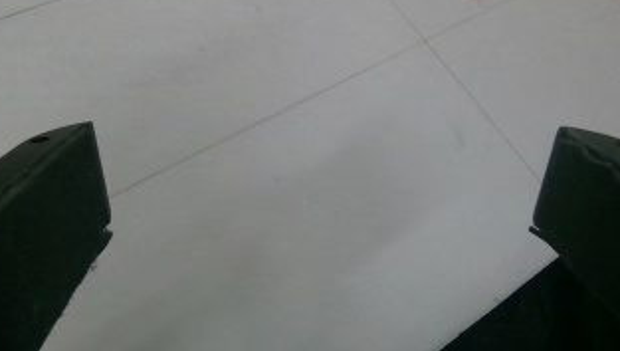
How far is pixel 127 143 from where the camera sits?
0.162 m

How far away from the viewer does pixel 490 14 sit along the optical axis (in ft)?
0.712

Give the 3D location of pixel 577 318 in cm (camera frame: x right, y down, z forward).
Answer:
(10.0, 5.3, 16.3)

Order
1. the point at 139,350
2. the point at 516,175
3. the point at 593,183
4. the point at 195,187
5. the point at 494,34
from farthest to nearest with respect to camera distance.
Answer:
the point at 494,34 → the point at 516,175 → the point at 195,187 → the point at 139,350 → the point at 593,183

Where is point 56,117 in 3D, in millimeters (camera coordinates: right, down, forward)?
(-97, -22, 161)

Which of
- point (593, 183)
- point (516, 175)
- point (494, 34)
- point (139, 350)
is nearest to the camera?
point (593, 183)

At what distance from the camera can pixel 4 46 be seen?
0.168m

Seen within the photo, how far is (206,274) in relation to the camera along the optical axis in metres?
0.149

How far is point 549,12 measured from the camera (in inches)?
8.83

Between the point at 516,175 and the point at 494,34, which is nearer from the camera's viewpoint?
the point at 516,175

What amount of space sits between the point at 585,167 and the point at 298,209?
104mm

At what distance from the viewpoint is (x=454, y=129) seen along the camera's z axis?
0.618ft

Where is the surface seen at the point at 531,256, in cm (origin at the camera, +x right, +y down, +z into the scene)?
(8.7, 3.2, 17.2)

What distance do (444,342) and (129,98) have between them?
5.93 inches

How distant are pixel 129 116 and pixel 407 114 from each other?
0.114m

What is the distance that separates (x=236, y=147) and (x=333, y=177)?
1.57 inches

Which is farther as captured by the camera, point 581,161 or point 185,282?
point 185,282

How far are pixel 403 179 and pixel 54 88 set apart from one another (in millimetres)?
143

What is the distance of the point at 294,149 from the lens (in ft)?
0.565

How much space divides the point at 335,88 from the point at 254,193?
0.060 m

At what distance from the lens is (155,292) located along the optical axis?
0.144 meters

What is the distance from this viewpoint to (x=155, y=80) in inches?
6.83

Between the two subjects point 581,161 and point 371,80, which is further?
point 371,80
